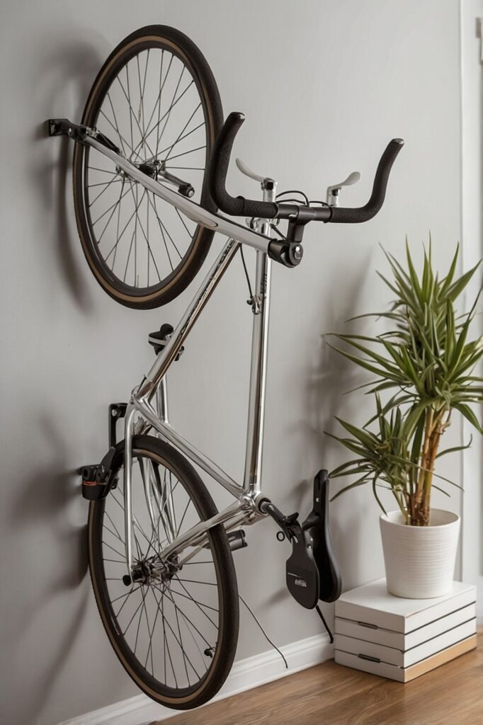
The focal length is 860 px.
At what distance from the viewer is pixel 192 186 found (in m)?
2.08

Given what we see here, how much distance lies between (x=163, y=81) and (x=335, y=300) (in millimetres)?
919

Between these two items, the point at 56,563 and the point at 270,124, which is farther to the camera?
the point at 270,124

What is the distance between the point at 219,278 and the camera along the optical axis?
1863mm

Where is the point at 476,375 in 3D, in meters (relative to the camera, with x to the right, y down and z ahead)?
(0.92, 0.05, 3.34)

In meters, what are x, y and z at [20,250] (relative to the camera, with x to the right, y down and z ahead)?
(-0.51, -0.26, 1.99)

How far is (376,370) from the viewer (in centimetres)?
265

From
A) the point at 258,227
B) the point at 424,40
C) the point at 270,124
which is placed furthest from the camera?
the point at 424,40

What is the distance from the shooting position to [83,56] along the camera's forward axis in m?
2.06

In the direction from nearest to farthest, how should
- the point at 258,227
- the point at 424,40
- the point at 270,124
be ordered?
the point at 258,227, the point at 270,124, the point at 424,40

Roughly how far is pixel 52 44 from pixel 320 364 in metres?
1.25

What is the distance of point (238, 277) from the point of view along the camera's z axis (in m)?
2.46

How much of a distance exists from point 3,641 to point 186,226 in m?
1.11

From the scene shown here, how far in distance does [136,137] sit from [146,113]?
7cm

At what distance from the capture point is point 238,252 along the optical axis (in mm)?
2459

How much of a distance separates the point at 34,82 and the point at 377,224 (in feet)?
4.33

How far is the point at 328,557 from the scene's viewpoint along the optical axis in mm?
1694

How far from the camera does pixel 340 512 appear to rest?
280 cm

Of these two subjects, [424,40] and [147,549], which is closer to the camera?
[147,549]

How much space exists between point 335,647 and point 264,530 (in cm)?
50

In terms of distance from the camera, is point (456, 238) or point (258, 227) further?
point (456, 238)

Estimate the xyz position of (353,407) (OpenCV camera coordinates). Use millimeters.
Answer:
(371, 149, 2844)

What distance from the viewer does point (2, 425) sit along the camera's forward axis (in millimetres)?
1976
